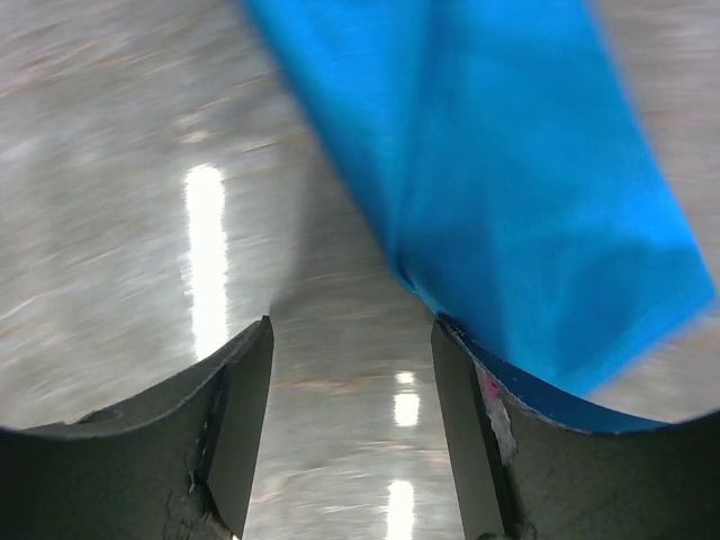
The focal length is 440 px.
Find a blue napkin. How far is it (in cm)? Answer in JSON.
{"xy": [507, 169], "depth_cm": 14.5}
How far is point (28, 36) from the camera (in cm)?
13.5
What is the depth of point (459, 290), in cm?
15.3
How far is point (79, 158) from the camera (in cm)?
14.4
